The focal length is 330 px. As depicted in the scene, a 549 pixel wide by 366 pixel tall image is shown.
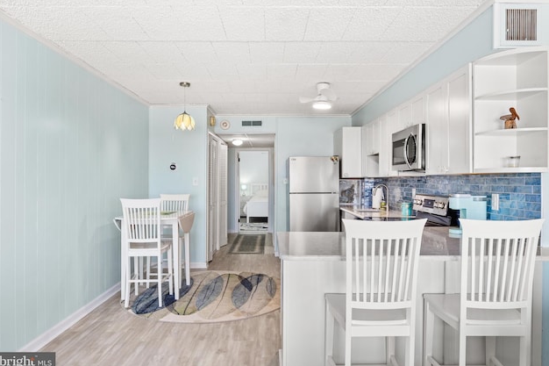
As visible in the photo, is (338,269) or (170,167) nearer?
(338,269)

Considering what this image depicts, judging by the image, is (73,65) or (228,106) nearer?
(73,65)

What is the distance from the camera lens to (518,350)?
1.85m

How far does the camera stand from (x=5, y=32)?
2.22 m

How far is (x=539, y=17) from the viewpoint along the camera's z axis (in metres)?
2.06

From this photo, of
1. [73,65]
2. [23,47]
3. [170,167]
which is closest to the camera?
[23,47]

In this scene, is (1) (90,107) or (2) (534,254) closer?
(2) (534,254)

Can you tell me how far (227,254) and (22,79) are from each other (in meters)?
4.08

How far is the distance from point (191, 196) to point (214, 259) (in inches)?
46.3

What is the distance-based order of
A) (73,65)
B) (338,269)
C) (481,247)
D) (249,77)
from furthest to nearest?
(249,77) → (73,65) → (338,269) → (481,247)

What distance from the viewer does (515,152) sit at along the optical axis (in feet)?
6.99

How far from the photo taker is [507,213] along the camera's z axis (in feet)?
7.17

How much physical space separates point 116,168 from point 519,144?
3.82 metres

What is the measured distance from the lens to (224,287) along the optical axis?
3.96m

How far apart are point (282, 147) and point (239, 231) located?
10.9ft

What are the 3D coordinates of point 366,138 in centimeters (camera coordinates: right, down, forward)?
(126, -61, 456)

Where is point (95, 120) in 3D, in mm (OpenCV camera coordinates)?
(-1815, -630, 3378)

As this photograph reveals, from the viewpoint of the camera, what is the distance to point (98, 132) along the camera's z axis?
344cm

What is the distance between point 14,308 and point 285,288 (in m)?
1.88

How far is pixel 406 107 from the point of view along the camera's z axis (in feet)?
10.6

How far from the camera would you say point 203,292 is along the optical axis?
3.76 m

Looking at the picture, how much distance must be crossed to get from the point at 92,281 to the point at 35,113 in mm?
1695

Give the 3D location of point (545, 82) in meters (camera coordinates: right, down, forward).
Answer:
(1.56, -0.58, 1.91)
